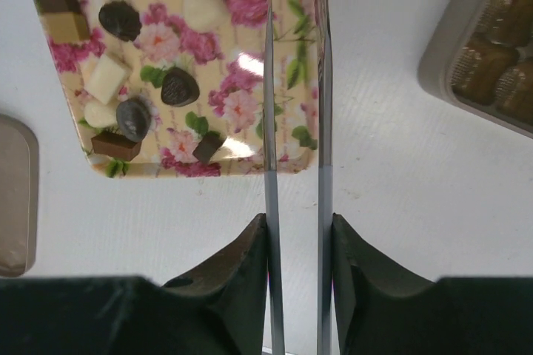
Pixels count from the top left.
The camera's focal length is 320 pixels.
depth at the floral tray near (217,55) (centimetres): 26.4
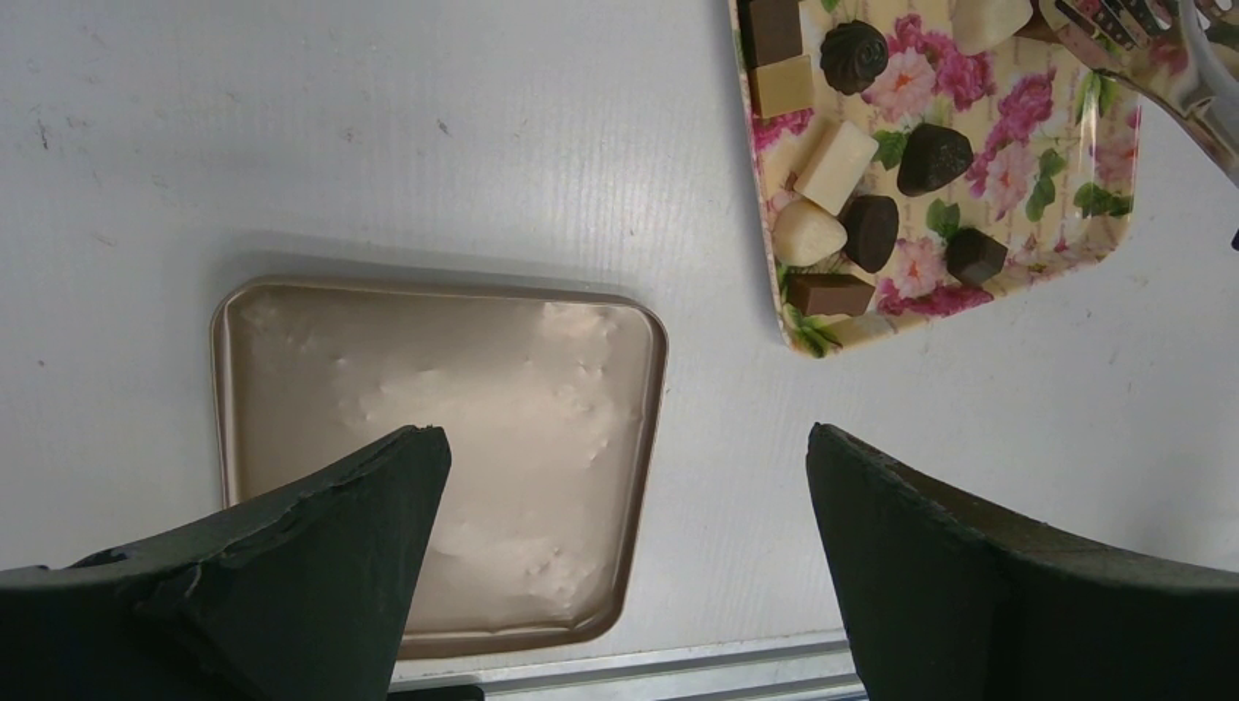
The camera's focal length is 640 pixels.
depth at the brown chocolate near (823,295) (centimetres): 29.4
